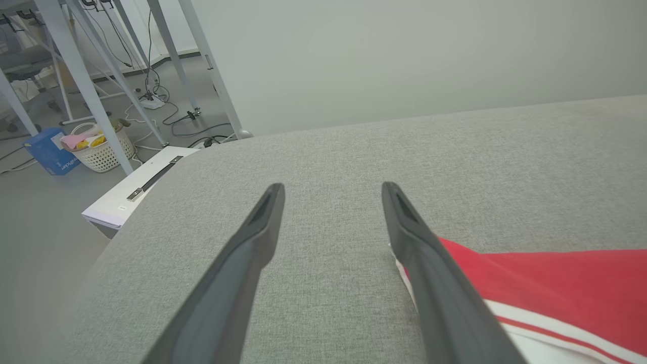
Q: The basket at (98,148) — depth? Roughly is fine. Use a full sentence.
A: The distance from the camera to the basket at (98,148) is 110 cm.
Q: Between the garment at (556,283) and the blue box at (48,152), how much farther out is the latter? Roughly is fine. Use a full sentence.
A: Measured from the camera, the blue box at (48,152) sits behind the garment at (556,283) by 99 cm.
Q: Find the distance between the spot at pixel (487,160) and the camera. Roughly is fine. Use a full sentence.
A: The scene depth at the spot at pixel (487,160) is 29 cm.
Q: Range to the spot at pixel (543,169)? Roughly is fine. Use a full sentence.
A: The depth of the spot at pixel (543,169) is 27 cm.
